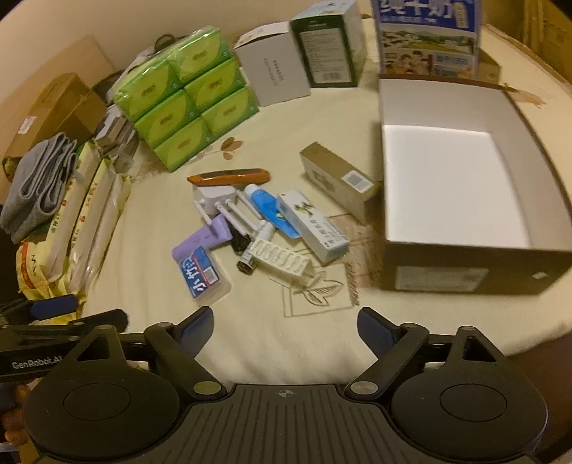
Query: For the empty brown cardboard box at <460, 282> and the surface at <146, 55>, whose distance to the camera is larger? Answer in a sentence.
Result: Depth comparison of the empty brown cardboard box at <460, 282> and the surface at <146, 55>: the farther is the surface at <146, 55>.
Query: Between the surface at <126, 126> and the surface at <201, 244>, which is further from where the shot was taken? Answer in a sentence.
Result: Of the pair the surface at <201, 244> and the surface at <126, 126>, the one farther out is the surface at <126, 126>.
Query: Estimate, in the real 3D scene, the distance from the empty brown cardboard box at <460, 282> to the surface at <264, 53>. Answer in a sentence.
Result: The actual distance between the empty brown cardboard box at <460, 282> and the surface at <264, 53> is close to 0.589 m.
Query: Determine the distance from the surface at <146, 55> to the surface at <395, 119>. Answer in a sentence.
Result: Measured in 3D, the distance from the surface at <146, 55> to the surface at <395, 119> is 1.134 m.
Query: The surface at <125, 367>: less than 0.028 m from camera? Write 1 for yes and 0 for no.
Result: 0
